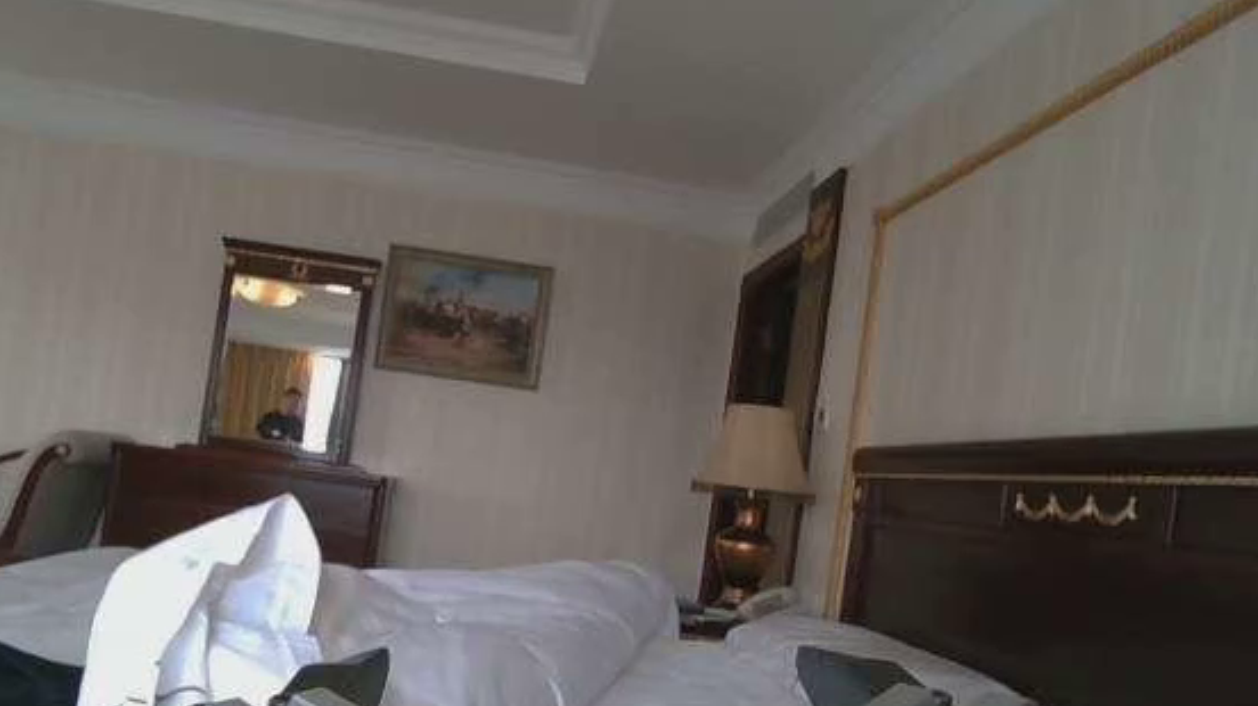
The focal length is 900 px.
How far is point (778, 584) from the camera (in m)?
3.381
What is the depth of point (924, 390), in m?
2.529
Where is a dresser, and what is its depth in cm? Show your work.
Position in the image: (165, 493)
Edges: (111, 489), (383, 513)
Span in the image = sqrt((383 - 111)^2 + (513 - 489)^2) = 273 px
Physical span: about 115.4 cm
Depth = focal length * physical span / span in the image = 900 * 115.4 / 273 = 380.4 cm
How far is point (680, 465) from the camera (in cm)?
449.8
